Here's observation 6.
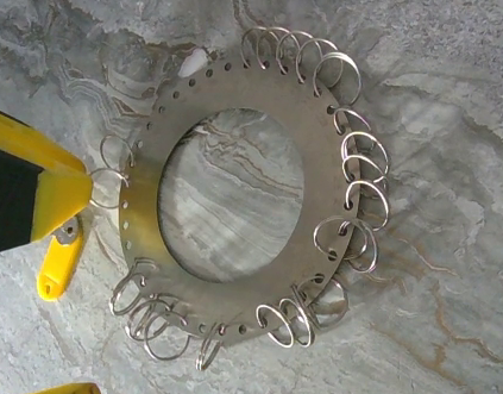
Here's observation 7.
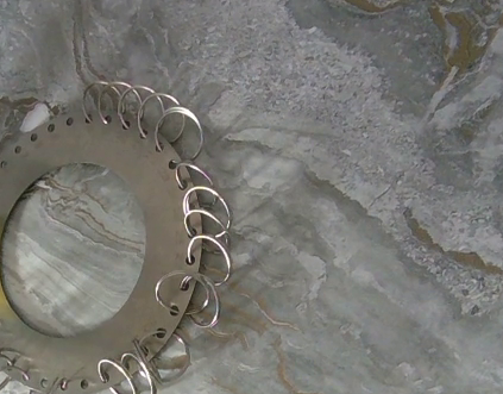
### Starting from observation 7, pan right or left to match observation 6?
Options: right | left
left

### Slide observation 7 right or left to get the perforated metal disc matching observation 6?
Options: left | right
right

